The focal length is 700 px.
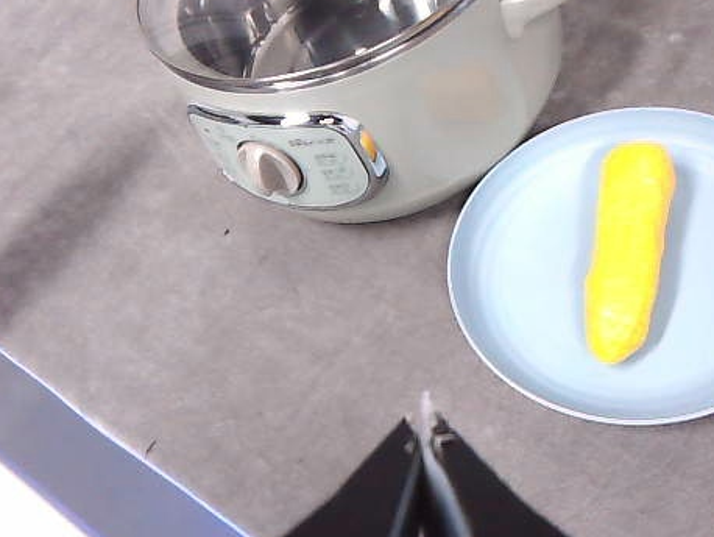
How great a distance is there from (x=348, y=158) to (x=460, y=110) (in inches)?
2.64

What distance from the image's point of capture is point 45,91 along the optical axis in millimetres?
685

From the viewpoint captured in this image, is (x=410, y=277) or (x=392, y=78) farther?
(x=410, y=277)

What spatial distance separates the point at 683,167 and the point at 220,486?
0.327 meters

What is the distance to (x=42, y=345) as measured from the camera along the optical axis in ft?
1.697

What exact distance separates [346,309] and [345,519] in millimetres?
354

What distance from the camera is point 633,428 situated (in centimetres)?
34.3

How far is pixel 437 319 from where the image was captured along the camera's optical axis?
41.7 centimetres

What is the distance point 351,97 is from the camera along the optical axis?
1.191 feet

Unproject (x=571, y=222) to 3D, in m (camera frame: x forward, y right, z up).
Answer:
(0.412, 0.128, 0.028)

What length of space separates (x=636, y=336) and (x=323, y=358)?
7.29 inches

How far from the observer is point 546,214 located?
1.378ft

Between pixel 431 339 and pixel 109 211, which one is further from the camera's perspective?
pixel 109 211

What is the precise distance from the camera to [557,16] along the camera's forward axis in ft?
1.335

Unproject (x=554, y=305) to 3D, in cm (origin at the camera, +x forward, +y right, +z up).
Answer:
(38.8, 11.1, -2.1)

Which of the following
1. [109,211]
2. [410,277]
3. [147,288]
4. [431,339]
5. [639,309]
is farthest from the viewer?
[109,211]

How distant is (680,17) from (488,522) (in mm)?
479

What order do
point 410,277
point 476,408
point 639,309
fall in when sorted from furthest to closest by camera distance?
1. point 410,277
2. point 476,408
3. point 639,309

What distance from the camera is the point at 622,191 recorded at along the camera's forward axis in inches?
14.53

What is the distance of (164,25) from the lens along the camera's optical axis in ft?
1.452

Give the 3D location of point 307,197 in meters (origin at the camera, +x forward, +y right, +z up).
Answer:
(0.418, -0.028, 0.041)

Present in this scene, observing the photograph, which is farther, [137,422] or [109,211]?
[109,211]

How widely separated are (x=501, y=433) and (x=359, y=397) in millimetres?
87
